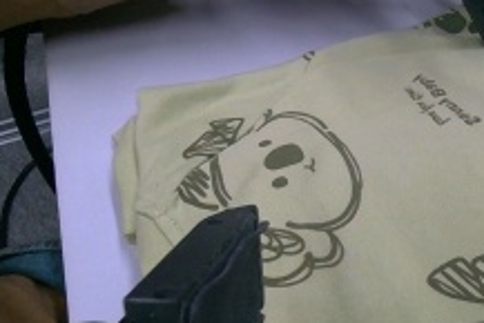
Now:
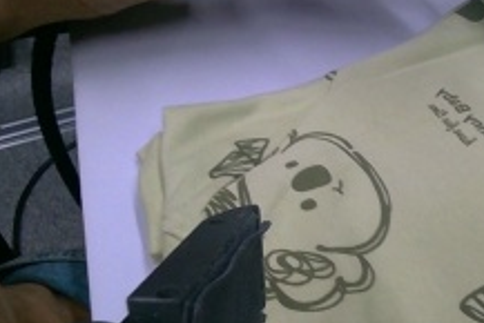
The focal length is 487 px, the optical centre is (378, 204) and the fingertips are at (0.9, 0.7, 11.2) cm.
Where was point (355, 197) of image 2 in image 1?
[327, 174]
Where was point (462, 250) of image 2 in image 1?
[432, 226]
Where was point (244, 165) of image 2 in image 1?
[218, 145]
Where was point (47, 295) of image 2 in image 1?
[29, 284]
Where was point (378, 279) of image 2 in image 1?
[346, 254]
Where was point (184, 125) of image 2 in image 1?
[158, 107]
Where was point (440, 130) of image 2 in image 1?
[415, 112]
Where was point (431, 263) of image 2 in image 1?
[400, 239]
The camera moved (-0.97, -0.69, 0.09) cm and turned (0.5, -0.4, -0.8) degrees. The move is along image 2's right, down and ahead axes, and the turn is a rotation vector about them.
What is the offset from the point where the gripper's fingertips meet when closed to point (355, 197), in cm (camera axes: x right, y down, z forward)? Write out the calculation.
Same point in image 1: (327, 174)
Lens distortion: small
With the camera's turn undone = (327, 174) rotated by (-0.5, 0.4, 0.8) degrees = (331, 178)
Disparity in x = 331 − 355 = -24 px
Pixels from centre = 331 − 378 = -47 px
Depth = (focal length × move right − pixels from centre × move ahead) ÷ disparity = (487 × (-0.97) − (-47) × 0.09) ÷ (-24) = (-472.39 − (-4.23)) ÷ (-24) = -468.16 ÷ (-24) = 19.5 cm
Right of the camera = (x − centre x) × depth ÷ focal length = (355 − 378) × 19.5 ÷ 487 = -0.9 cm
Down from the camera = (y − centre y) × depth ÷ focal length = (197 − 204) × 19.5 ÷ 487 = -0.3 cm
Offset = (right, down, depth) − fingertips = (-0.9, -0.3, 19.5) − (0.9, 0.7, 11.2) = (-1.8, -1.0, 8.3) cm
Between the fingers? no
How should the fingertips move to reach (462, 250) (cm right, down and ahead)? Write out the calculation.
Same point in image 1: (432, 226)
Lens distortion: small
With the camera's turn undone = (432, 226) rotated by (-0.5, 0.4, 0.8) degrees = (435, 231)
Disparity in x = 435 − 462 = -27 px
Pixels from centre = 435 − 378 = 57 px
Depth = (focal length × move right − pixels from centre × move ahead) ÷ disparity = (487 × (-0.97) − 57 × 0.09) ÷ (-27) = (-472.39 − 5.13) ÷ (-27) = -477.52 ÷ (-27) = 17.7 cm
Right of the camera = (x − centre x) × depth ÷ focal length = (462 − 378) × 17.7 ÷ 487 = 3.1 cm
Down from the camera = (y − centre y) × depth ÷ focal length = (250 − 204) × 17.7 ÷ 487 = 1.7 cm
Offset = (right, down, depth) − fingertips = (3.1, 1.7, 17.7) − (0.9, 0.7, 11.2) = (2.2, 1.0, 6.5) cm
Between the fingers? no
